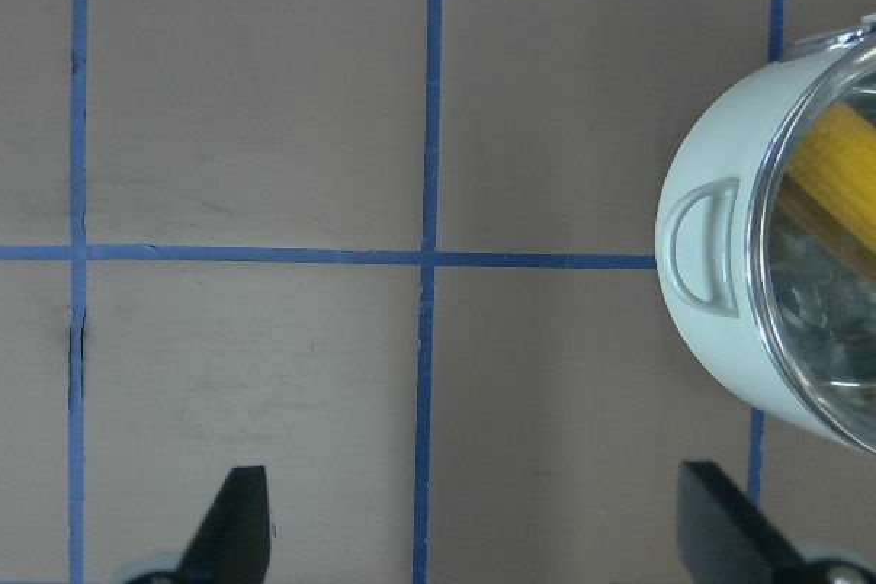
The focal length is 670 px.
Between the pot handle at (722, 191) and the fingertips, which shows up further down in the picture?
The fingertips.
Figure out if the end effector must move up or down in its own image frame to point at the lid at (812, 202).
Up.
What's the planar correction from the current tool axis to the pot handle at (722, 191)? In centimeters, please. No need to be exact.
15 centimetres right and 6 centimetres up.
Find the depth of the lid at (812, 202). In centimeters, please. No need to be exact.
Approximately 41 centimetres.
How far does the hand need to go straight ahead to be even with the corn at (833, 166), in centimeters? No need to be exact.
Approximately 23 centimetres.
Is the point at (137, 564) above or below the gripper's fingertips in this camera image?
Below.
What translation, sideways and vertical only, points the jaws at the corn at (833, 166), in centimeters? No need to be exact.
23 centimetres right and 7 centimetres up.
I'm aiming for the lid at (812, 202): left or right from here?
Right.
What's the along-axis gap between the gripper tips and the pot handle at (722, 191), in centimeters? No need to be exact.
Approximately 20 centimetres.
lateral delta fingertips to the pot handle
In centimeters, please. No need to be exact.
15 centimetres right.
